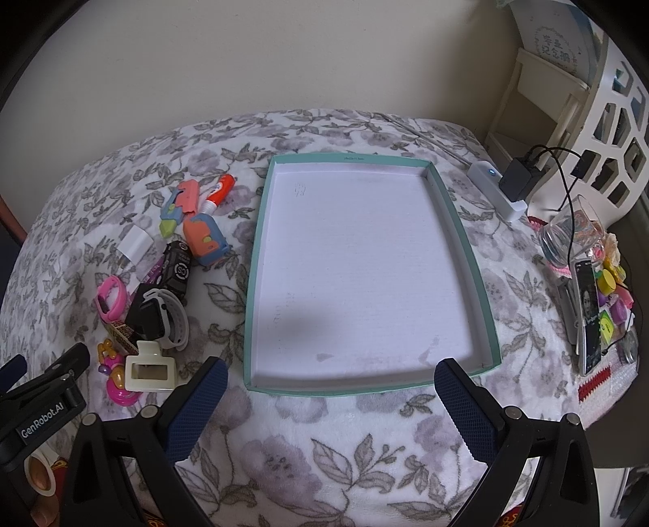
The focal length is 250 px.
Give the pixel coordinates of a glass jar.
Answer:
(568,235)

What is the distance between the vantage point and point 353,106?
1.483 ft

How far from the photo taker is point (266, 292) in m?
0.24

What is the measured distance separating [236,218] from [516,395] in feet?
1.30

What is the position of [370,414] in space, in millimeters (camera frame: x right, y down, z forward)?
(36, 113, 197)

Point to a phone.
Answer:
(590,316)

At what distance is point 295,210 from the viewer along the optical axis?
295 mm

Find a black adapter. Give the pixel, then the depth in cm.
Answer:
(515, 187), 27.3 cm

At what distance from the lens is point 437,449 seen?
178 mm

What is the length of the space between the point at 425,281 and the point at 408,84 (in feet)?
1.53

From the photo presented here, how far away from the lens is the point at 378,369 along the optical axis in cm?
21.4

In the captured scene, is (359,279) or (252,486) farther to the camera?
(359,279)

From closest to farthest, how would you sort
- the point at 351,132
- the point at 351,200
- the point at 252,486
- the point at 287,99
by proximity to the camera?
the point at 252,486 → the point at 351,200 → the point at 351,132 → the point at 287,99

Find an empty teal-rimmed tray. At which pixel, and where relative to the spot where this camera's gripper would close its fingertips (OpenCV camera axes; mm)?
[260, 251], offset (-73, -71, 123)

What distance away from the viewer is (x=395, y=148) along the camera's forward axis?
1.220ft

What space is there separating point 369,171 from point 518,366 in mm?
324

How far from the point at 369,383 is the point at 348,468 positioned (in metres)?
0.08

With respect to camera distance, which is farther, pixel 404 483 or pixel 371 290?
pixel 371 290

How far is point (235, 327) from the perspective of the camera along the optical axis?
230 mm

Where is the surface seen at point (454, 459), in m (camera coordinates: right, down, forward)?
(0.119, 0.165, 0.172)

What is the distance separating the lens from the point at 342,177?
326mm
